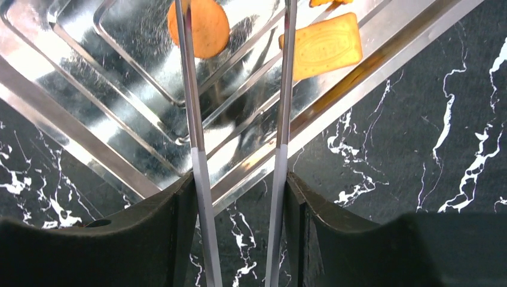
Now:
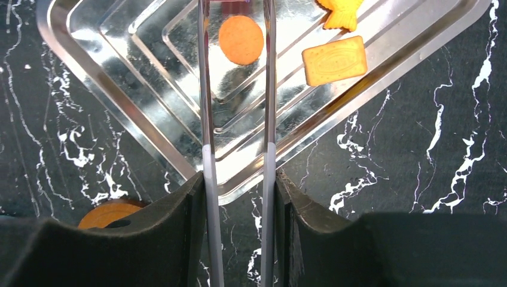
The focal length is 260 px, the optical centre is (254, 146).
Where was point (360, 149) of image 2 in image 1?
[355, 152]
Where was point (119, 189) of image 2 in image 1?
[69, 215]
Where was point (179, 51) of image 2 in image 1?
[119, 44]
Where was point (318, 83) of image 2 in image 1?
[302, 77]
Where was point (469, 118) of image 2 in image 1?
[484, 108]
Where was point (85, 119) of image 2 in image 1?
[11, 137]
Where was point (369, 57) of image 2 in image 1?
[365, 40]
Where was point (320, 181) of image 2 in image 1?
hidden
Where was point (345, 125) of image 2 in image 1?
[337, 125]
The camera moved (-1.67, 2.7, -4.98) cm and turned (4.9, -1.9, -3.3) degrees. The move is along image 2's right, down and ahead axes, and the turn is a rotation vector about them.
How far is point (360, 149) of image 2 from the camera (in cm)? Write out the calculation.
In image 1: (355, 152)
Lens distortion: small
With the camera's turn undone = (355, 152) rotated by (-4.9, 1.9, 3.3) degrees = (365, 181)
Disparity in y = 181 − 149 = 32 px
Pixels from centre = 181 − 146 = 35 px
Depth = (focal length × move down − pixels from centre × move ahead) / disparity = (260 × 2.7 − 35 × (-4.98)) / 32 = (702 − (-174.3)) / 32 = 876.3 / 32 = 27.4 cm
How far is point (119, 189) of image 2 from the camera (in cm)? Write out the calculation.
In image 1: (69, 215)
Lens distortion: small
With the camera's turn undone = (69, 215) rotated by (-4.9, 1.9, 3.3) degrees = (73, 227)
Disparity in x = 73 − 119 = -46 px
Pixels from centre = 73 − 254 = -181 px
Depth = (focal length × move right − pixels from centre × move ahead) / disparity = (260 × (-1.67) − (-181) × (-4.98)) / (-46) = (-434.2 − 901.38) / (-46) = -1335.58 / (-46) = 29.0 cm
